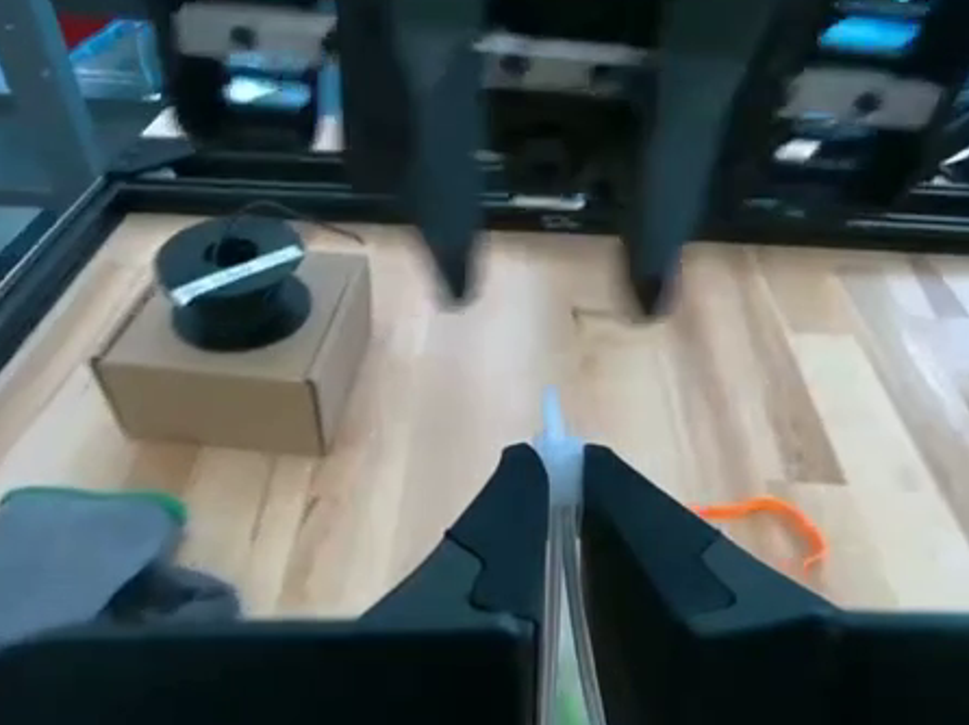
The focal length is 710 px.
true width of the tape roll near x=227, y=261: 2.1 in
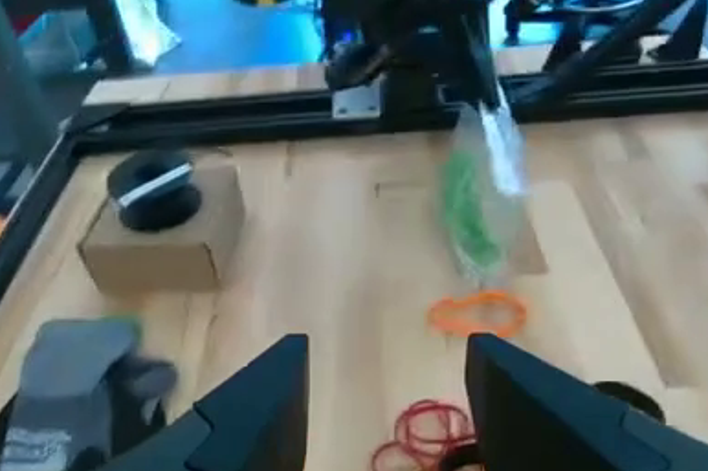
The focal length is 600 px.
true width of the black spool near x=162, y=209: 2.2 in
